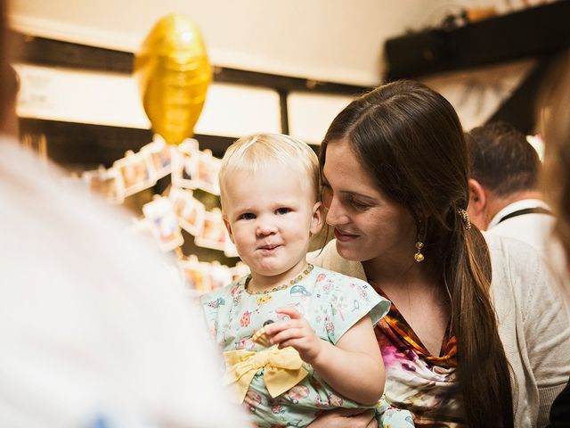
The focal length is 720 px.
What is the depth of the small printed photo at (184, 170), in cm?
575.0
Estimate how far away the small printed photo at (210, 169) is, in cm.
588.3
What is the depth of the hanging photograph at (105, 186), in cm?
530.1
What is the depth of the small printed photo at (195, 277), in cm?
565.6
